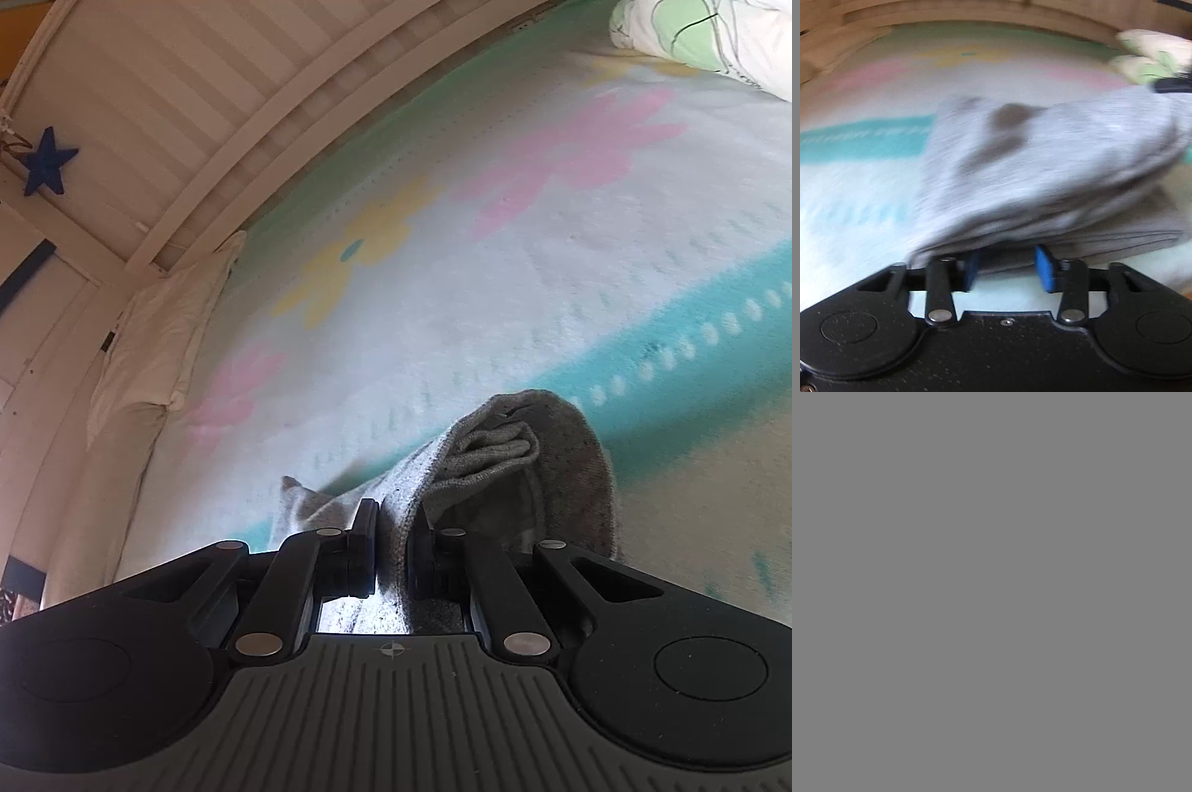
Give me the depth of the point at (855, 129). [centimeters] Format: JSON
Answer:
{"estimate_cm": 28.1}
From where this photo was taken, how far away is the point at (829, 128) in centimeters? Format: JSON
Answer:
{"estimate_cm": 28.4}
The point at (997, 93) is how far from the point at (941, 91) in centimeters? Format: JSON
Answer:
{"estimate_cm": 10.4}
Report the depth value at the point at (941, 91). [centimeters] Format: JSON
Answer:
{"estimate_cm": 37.7}
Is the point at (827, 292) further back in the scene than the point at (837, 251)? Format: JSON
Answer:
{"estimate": false}
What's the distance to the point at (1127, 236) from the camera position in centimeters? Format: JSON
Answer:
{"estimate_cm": 16.9}
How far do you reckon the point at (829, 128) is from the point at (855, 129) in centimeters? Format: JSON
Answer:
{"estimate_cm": 6.5}
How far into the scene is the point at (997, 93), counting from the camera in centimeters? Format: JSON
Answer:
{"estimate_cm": 39.1}
